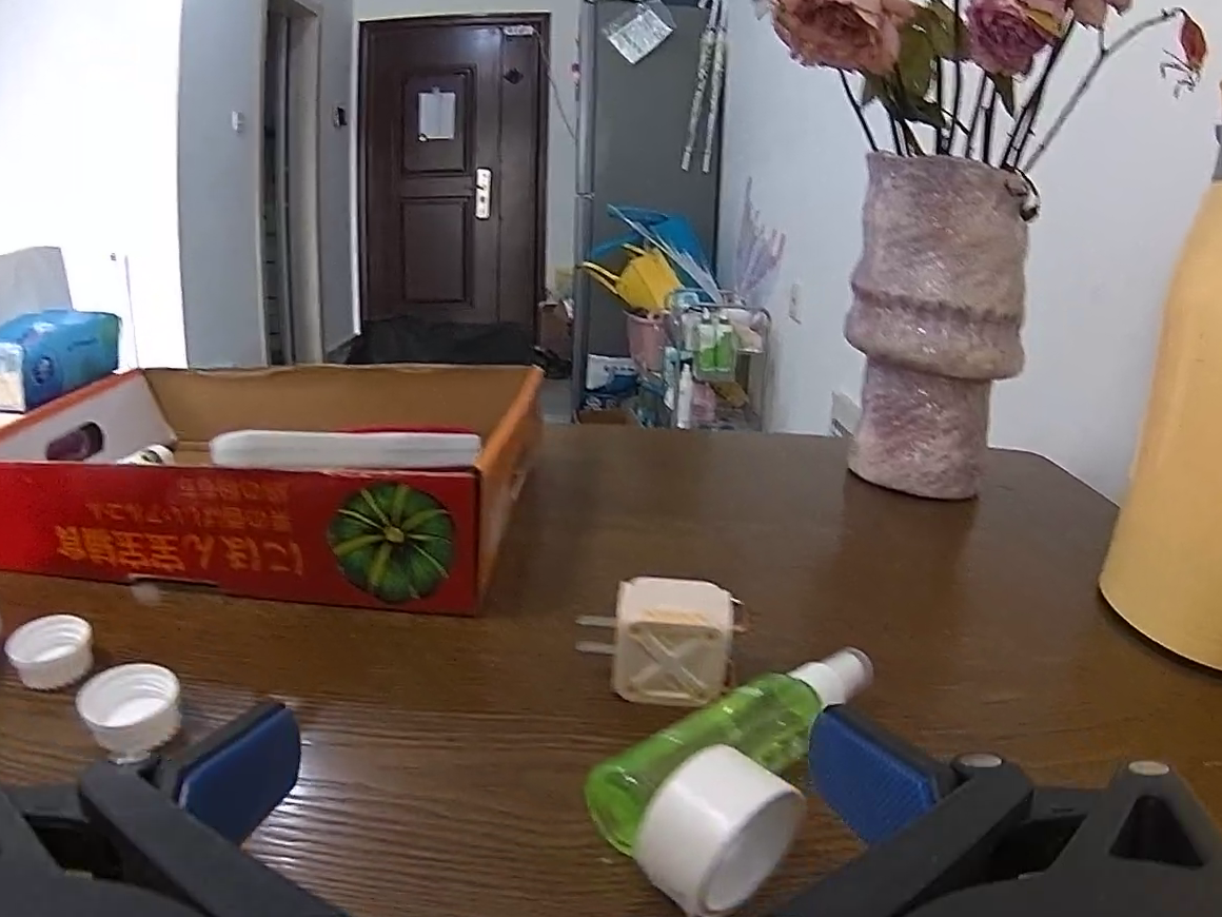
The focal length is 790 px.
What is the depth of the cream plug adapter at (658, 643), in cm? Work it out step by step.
True span: about 4.9 cm
Opposite edges: (655, 703), (663, 577)
Span in the image = sqrt((663 - 655)^2 + (703 - 577)^2) = 126 px
Depth = focal length * true span / span in the image = 790 * 4.9 / 126 = 30.7 cm
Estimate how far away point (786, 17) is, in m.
0.342
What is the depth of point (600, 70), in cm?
263.8
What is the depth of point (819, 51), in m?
0.346
